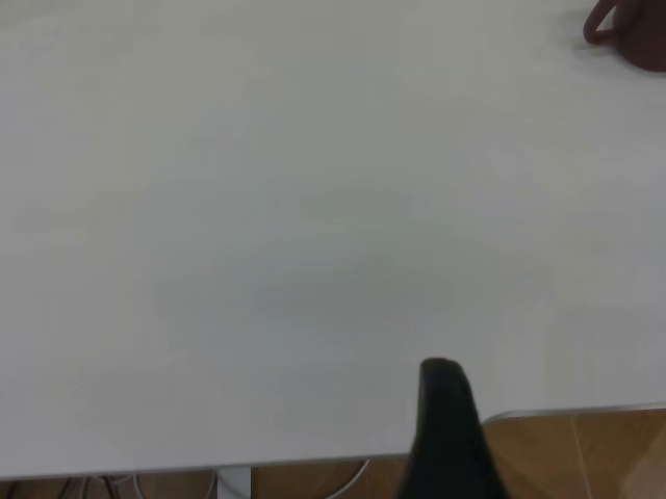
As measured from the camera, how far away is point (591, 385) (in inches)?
18.09

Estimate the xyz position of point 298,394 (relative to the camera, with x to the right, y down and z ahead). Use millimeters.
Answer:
(-30, 99, 458)

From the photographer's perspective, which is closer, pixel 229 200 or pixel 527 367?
pixel 527 367

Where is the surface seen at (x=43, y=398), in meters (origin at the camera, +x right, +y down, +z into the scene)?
(-0.211, 0.101, 0.459)

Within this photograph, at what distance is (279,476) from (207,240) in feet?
2.099

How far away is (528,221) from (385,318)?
14.3cm

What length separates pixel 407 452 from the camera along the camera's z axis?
441 millimetres

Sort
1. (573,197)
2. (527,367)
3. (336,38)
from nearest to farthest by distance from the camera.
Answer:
(527,367), (573,197), (336,38)

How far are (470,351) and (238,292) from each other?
0.180 meters

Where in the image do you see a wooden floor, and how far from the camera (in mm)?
[582, 457], 1234 mm

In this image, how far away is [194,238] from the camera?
511mm

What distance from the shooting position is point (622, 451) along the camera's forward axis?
123.6 cm

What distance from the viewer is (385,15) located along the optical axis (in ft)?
2.021

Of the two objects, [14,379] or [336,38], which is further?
[336,38]

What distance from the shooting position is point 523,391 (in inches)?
18.03

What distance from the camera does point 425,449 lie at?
9.4 centimetres

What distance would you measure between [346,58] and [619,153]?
255mm

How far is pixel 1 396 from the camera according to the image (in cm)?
46.1
